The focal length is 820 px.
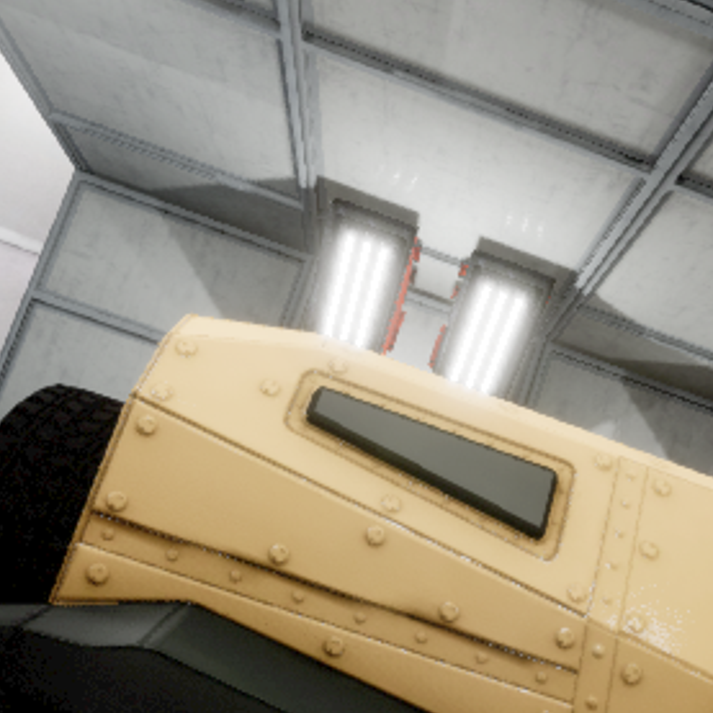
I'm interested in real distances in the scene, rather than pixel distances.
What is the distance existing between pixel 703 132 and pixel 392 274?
101 inches

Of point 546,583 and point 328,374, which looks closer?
point 546,583

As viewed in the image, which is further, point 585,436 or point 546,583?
point 585,436

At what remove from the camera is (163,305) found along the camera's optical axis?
23.0ft

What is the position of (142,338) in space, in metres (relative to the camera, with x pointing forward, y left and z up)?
(6.93, 1.66, 0.07)

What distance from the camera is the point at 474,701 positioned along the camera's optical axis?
177 cm

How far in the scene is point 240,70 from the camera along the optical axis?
16.9 feet

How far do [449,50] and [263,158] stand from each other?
79.8 inches

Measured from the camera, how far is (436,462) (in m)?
1.97

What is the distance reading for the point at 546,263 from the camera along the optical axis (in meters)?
5.81

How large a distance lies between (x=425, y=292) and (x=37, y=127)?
4923mm

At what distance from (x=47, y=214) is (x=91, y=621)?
829 centimetres

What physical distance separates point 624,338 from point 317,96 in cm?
295

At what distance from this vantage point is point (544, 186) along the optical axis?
4982 millimetres

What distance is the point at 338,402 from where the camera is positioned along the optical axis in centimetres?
202

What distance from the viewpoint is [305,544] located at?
6.17ft

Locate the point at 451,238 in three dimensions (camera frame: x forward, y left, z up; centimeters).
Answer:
(601, -69, 77)

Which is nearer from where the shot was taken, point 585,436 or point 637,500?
point 637,500

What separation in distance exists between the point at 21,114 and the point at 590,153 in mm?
7098

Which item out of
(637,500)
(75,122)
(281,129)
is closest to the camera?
(637,500)

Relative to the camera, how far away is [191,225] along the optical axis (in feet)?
23.7

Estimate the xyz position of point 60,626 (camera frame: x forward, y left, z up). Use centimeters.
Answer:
(166, 59, -55)

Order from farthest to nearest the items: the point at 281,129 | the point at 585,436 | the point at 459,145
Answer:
the point at 281,129
the point at 459,145
the point at 585,436
